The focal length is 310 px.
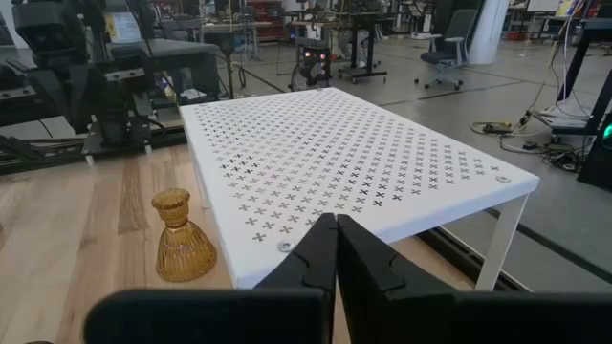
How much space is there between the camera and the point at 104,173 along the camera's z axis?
56.5 centimetres

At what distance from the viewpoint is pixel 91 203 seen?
48.0cm

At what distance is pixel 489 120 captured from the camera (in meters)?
3.174

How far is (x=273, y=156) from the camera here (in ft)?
0.874

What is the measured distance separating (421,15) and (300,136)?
232.17 inches

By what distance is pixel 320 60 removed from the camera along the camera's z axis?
3.638 meters

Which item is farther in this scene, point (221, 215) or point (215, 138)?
point (215, 138)

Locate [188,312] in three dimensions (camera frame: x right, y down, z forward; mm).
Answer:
(-13, 16, 35)

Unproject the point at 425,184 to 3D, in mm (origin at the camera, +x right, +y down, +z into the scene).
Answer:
(81, 8, 212)

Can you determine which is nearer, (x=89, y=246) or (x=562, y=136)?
(x=89, y=246)

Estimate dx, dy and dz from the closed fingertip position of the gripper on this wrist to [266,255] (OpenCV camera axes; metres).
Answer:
(-0.031, 0.024, 0.050)

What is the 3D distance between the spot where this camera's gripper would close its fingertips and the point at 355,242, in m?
0.029

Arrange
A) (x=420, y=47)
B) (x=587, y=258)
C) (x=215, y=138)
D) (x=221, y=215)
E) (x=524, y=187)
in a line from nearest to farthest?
1. (x=221, y=215)
2. (x=524, y=187)
3. (x=215, y=138)
4. (x=587, y=258)
5. (x=420, y=47)

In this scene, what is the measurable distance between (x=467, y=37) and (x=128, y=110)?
440.1 cm

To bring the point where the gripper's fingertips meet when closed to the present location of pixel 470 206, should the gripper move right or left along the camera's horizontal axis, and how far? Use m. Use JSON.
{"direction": "right", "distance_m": 0.099}

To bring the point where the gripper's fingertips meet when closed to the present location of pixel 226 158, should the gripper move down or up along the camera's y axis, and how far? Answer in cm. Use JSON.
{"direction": "up", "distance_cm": 3.2}

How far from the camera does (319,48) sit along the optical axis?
365.3cm

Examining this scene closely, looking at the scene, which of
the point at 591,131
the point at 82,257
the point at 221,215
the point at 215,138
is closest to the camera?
the point at 221,215

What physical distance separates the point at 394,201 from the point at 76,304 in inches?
13.27

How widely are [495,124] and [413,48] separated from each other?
3366 millimetres

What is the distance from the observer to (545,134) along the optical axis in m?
2.878

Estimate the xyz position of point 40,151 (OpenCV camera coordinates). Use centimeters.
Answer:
(-50.9, -4.2, 58.6)

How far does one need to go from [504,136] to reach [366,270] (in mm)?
3353

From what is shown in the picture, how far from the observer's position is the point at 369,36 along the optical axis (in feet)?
14.320

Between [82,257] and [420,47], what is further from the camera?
[420,47]

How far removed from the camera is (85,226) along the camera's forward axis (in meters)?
0.428

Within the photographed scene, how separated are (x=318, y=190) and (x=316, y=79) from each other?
3.601 m
